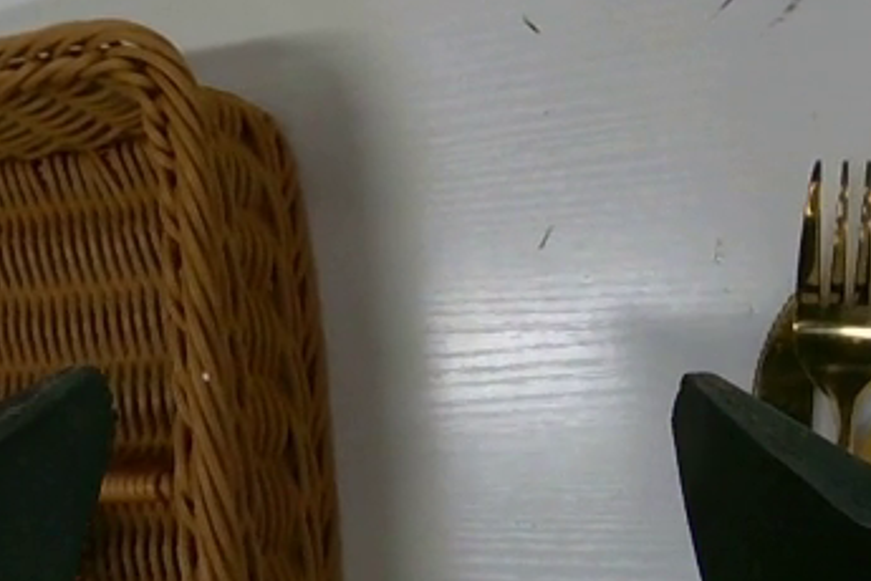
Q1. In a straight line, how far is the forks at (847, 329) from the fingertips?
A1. 137 millimeters

